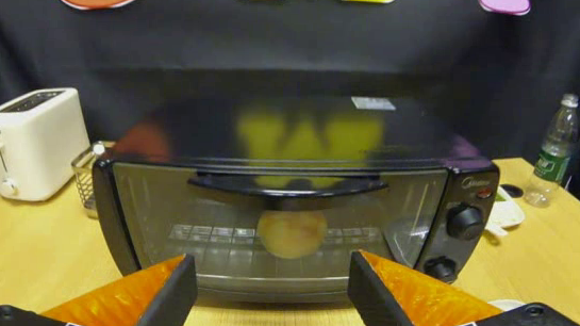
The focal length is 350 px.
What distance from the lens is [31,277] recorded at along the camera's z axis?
295 mm

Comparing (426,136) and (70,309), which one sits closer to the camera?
(70,309)

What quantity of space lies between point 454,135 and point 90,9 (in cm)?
70.7

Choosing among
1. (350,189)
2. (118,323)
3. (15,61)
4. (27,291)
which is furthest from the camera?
(15,61)

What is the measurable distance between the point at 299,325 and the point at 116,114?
1.956ft

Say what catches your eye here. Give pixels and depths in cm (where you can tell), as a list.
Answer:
- small clear container [86,172]
- white toaster [32,143]: 38.4 cm
- plastic bottle [553,150]: 40.8 cm
- black electric oven [283,150]: 25.9 cm

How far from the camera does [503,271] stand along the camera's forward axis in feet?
1.123

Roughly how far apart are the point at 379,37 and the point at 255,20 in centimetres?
25.2

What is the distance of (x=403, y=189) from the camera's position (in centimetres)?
24.1

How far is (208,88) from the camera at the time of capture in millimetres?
648

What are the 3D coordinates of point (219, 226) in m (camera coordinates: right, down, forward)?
(-0.054, 0.057, 0.257)

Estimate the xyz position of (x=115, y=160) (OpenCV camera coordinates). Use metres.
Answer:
(-0.126, 0.001, 0.224)

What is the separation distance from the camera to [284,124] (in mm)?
320

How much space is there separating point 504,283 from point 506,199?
18.6cm

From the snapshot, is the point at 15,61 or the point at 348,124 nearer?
the point at 348,124

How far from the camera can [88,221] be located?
41.6 cm

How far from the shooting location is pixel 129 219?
0.815ft

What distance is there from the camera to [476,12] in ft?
1.965
